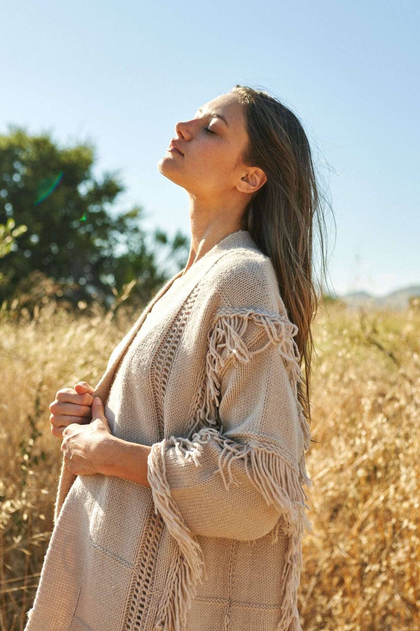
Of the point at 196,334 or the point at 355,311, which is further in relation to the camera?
the point at 355,311

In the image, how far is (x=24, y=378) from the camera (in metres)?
3.14

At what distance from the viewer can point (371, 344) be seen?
3692 millimetres

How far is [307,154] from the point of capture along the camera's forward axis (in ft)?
5.29

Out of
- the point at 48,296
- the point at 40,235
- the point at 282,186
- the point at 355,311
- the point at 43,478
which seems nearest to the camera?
the point at 282,186

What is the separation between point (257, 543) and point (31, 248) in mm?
10544

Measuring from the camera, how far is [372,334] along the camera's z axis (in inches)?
157

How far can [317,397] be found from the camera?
3.15 metres

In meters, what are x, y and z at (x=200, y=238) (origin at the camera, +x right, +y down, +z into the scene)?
(-0.02, -0.19, 1.57)

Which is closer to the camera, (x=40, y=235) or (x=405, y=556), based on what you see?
(x=405, y=556)

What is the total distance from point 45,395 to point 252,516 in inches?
78.5

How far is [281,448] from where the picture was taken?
1.15 metres

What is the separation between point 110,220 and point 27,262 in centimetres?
187

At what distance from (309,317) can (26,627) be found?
36.5 inches

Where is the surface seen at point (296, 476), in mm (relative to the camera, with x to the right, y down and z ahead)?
(166, 307, 1172)

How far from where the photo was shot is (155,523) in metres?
1.23

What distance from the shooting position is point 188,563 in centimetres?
119

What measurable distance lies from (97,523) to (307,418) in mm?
669

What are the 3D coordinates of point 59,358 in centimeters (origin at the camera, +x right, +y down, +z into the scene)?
(-75, 21, 308)

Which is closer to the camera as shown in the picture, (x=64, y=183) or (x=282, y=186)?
(x=282, y=186)

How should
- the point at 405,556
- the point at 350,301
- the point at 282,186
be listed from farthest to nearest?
the point at 350,301 → the point at 405,556 → the point at 282,186

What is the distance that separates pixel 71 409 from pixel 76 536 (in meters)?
0.29

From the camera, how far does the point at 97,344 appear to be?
3261mm
